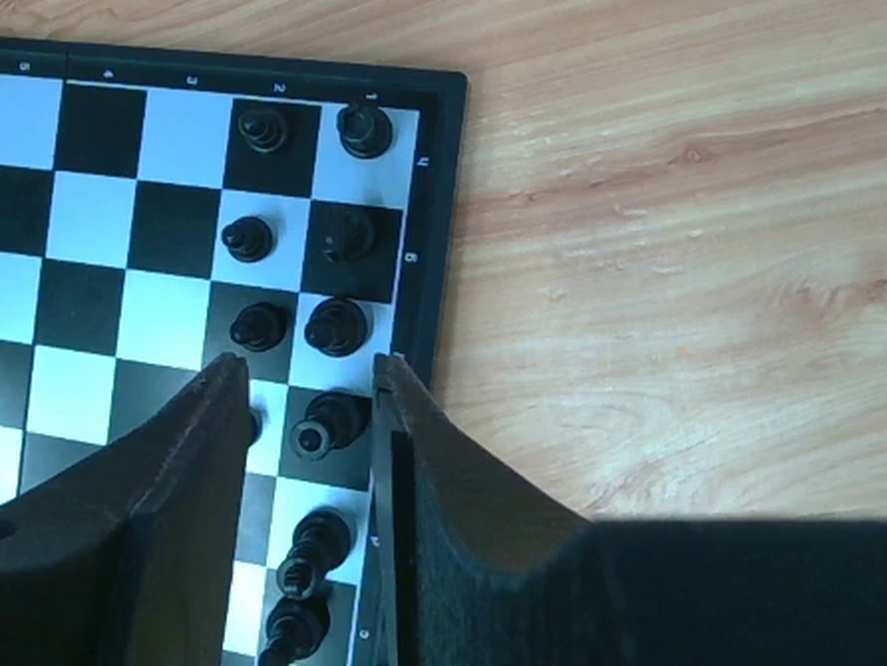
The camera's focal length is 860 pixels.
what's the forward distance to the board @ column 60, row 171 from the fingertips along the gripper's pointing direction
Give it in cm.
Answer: 14.1 centimetres
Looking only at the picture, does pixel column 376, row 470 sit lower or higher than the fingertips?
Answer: Lower
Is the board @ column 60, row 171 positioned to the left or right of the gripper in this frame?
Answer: Left
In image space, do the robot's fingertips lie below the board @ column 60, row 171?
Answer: Yes
